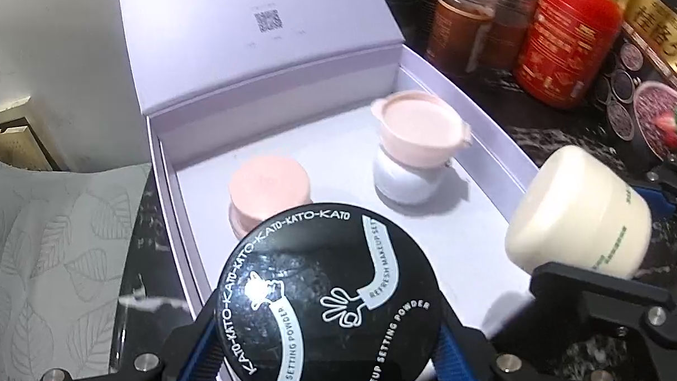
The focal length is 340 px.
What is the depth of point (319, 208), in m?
0.111
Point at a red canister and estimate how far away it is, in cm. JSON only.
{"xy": [576, 24], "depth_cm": 25.0}
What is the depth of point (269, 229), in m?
0.106
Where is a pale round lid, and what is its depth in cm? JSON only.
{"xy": [266, 185], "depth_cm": 21.2}
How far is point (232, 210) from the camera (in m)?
0.225
